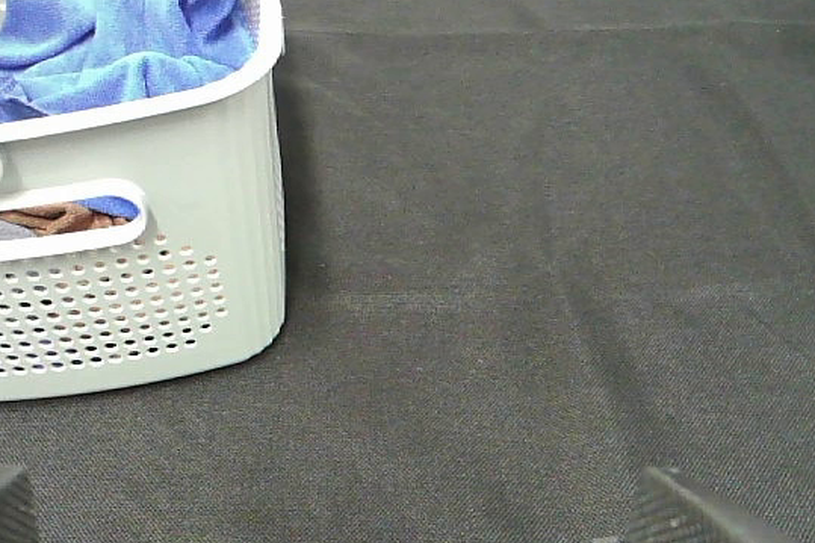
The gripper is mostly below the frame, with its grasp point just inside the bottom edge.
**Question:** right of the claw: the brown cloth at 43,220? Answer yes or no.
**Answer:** no

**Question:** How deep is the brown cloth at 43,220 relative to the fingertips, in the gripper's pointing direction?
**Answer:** about 0.359 m

